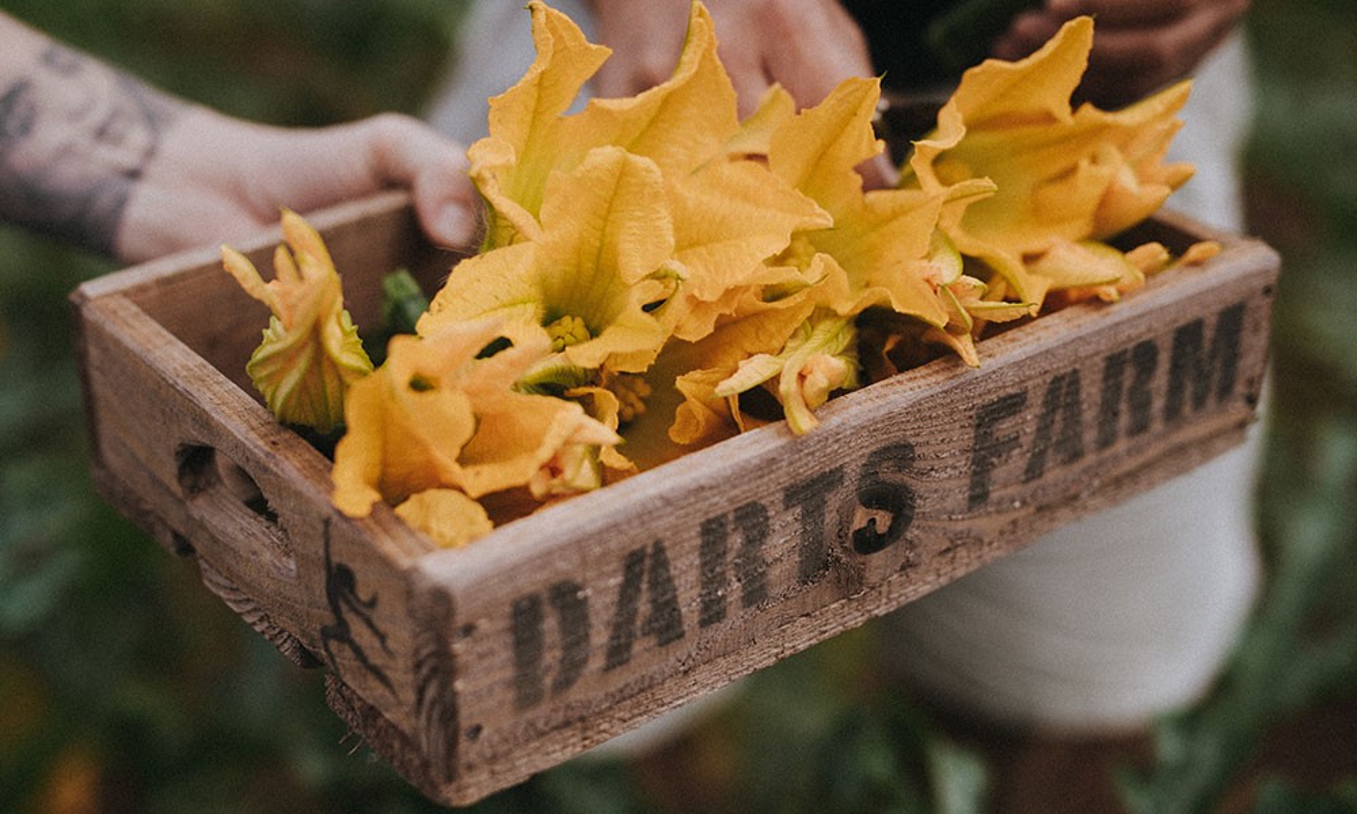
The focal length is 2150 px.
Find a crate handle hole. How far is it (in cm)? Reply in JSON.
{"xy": [220, 478], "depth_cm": 83.8}
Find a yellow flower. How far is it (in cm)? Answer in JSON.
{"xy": [1046, 159], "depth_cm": 87.8}
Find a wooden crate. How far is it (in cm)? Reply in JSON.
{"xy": [650, 536], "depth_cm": 75.2}
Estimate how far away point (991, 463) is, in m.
0.853
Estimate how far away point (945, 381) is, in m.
0.819
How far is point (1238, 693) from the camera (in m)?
1.250
